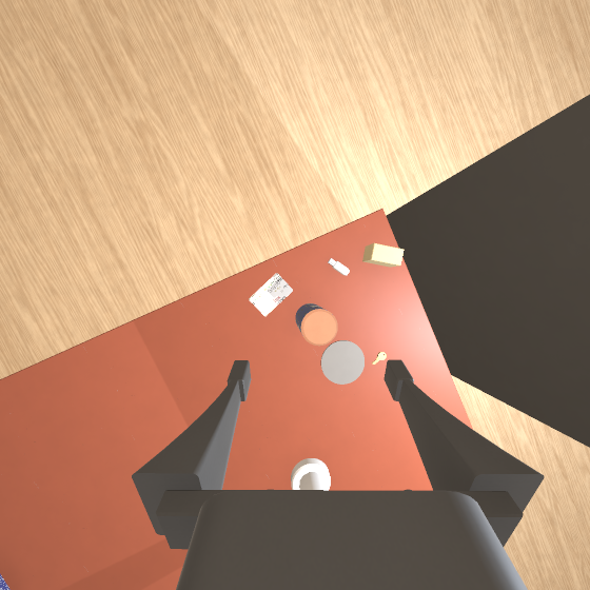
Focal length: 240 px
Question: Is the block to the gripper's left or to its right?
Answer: right

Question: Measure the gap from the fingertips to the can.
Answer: approx. 11.9 in

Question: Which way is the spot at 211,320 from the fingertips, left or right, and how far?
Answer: left by 7.7 in

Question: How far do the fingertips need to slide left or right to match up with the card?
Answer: left by 2.6 in

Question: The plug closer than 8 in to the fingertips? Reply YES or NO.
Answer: NO

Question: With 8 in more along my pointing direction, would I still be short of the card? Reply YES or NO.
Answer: YES

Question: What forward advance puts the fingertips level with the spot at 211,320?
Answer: approx. 14.3 in

